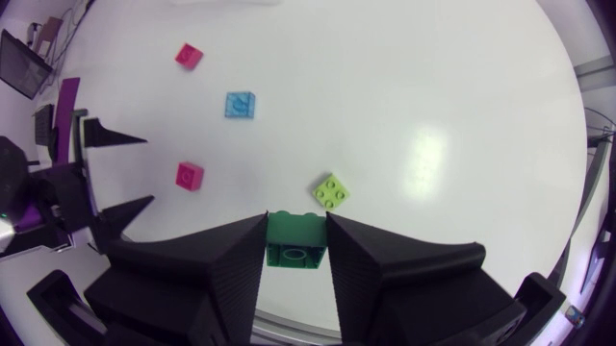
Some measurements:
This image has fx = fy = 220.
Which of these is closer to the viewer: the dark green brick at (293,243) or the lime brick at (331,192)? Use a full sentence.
Of the dark green brick at (293,243) and the lime brick at (331,192), nearest the camera position is the dark green brick.
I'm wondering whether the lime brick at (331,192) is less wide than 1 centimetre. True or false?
false
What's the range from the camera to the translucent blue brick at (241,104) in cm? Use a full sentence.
Seen from the camera, the translucent blue brick at (241,104) lies at a depth of 25.1 centimetres.
